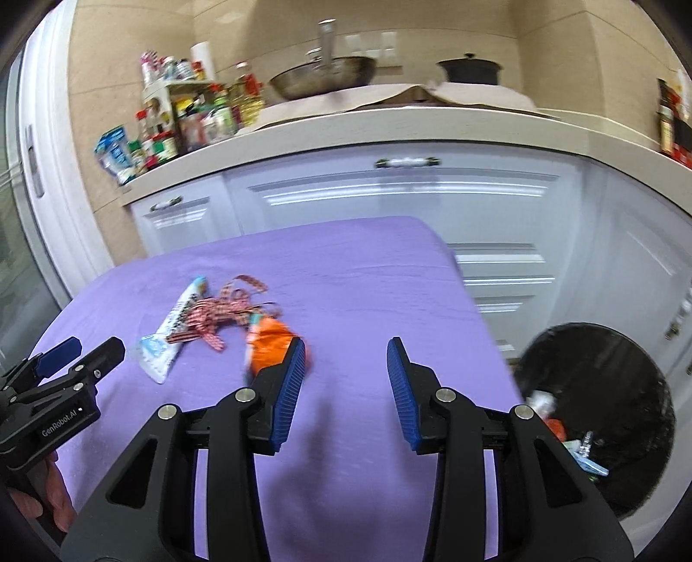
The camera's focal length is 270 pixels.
How far away from the viewer does the black lidded pot seen at (469, 71) sit, in mm? No need to be exact. Format: JSON
Answer: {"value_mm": 495}
What's the distance from my viewpoint to the beige countertop seen at (433, 126), in mm? No need to be exact. Format: JSON
Answer: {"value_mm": 391}
What's the depth to the spot at (338, 116), in mm? No need to be exact. Format: JSON
Answer: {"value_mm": 408}
Estimate how far from the lens the metal wok seen at (322, 78) is. Report lengths in mm. No need to be exact. Format: JSON
Answer: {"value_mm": 523}
What is the depth value of the spot at (313, 197), in mm? No need to be exact. Format: JSON
Answer: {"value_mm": 529}
What depth does the camera see the spot at (317, 234) at, in mm? No need to be exact. Format: JSON
Answer: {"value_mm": 394}
